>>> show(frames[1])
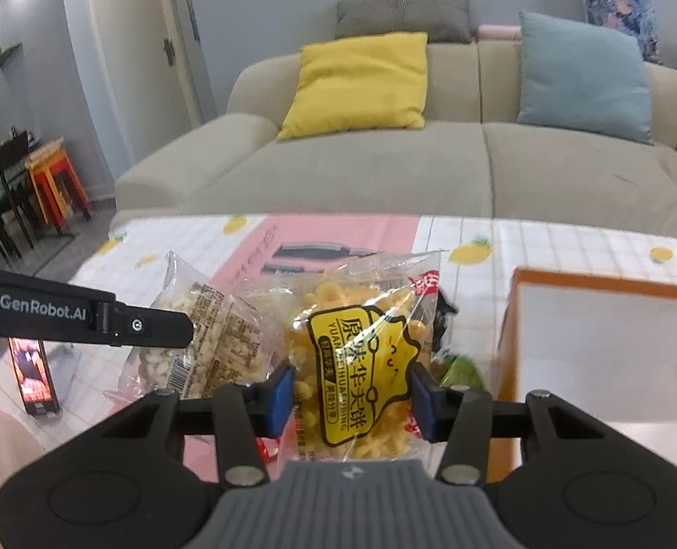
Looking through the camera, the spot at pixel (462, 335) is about 38.4 centimetres away.
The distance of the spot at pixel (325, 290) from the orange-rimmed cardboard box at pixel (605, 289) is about 25.9 centimetres.
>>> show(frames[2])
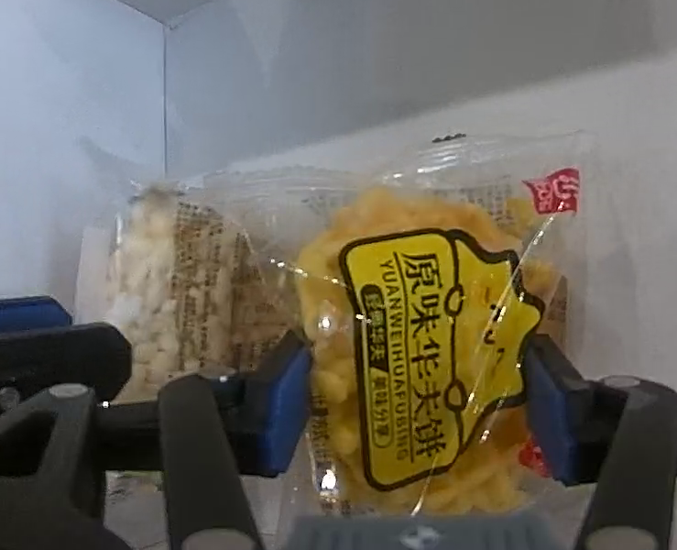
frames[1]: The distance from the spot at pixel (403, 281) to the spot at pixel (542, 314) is 21.3 centimetres.
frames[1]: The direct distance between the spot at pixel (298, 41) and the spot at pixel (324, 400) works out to 157.9 centimetres.
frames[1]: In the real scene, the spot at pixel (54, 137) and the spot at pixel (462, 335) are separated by 313.6 centimetres, point to point.
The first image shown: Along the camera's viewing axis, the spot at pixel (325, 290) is 14.4 centimetres out.
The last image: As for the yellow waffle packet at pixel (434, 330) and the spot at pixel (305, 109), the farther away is the spot at pixel (305, 109).
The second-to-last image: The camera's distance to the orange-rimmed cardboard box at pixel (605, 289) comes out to 25.6 centimetres.
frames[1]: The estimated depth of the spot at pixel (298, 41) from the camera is 131.9 centimetres.
